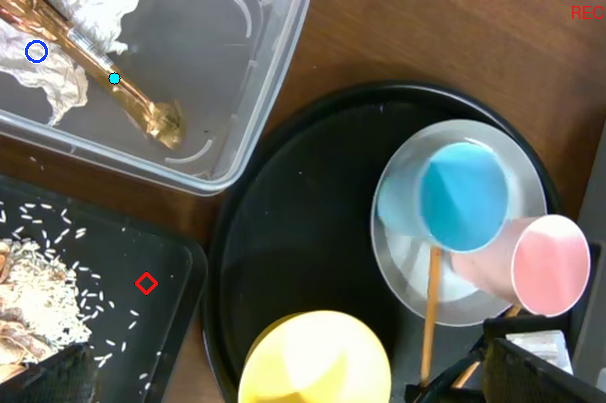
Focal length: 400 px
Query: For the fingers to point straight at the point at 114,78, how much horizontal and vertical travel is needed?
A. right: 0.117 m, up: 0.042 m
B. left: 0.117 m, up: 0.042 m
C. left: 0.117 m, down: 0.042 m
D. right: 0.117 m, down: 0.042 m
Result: B.
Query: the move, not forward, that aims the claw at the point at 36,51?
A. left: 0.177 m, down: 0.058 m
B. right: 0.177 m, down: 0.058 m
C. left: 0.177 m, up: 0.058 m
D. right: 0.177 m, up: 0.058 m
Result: C.
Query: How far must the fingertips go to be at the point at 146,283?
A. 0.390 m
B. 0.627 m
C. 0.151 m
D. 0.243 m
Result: D.
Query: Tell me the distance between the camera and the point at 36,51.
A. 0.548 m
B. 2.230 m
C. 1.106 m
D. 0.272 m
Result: D.
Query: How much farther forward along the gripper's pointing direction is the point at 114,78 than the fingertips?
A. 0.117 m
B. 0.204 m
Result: B.
